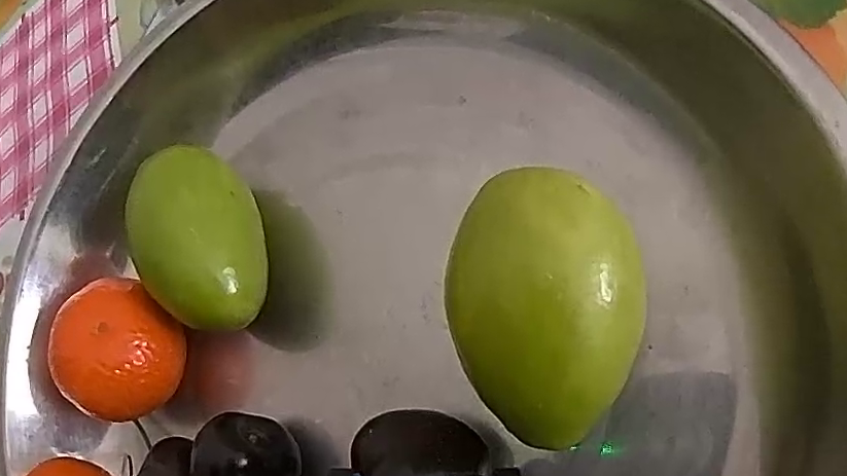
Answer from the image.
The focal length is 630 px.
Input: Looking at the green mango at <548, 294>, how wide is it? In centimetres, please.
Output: 3.8
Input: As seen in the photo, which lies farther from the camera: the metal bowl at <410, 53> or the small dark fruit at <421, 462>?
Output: metal bowl
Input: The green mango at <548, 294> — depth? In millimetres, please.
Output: 109
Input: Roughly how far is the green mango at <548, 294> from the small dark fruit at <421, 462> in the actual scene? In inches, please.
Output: 1.6
